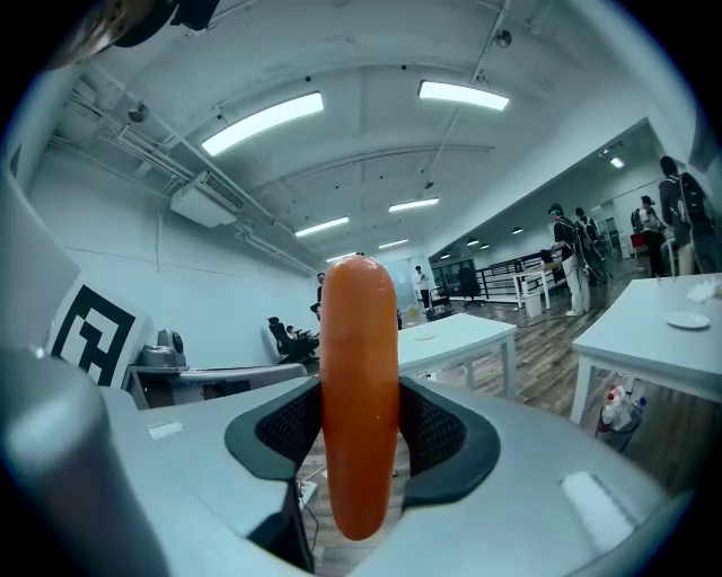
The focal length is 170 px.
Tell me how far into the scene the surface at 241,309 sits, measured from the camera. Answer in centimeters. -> 280.2 cm
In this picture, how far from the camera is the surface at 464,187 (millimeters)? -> 3615 mm
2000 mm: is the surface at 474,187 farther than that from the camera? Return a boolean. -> true
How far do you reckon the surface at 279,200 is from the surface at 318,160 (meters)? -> 1.309 m
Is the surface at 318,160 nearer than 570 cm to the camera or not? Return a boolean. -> true
